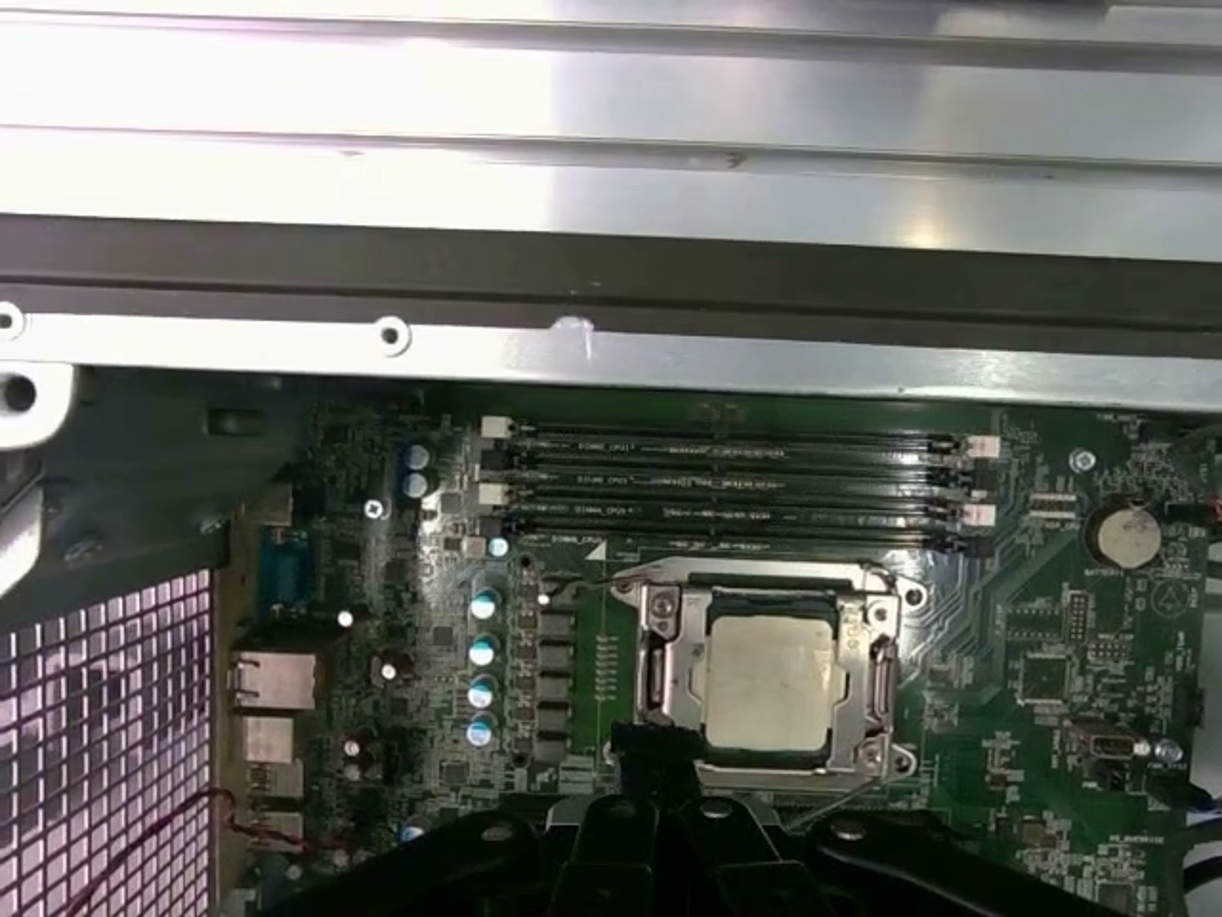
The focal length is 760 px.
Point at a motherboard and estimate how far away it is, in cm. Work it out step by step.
Position in the image: (905, 606)
Edge pixels: (241, 642), (1198, 654)
Size in the image = sqrt((1198 - 241)**2 + (654 - 642)**2) = 957 px
Physical size ~ 30.8 cm
Distance = focal length * physical size / size in the image = 760 * 30.8 / 957 = 24.5 cm
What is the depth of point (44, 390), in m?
0.098
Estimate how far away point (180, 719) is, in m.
0.200
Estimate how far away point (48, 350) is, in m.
0.097
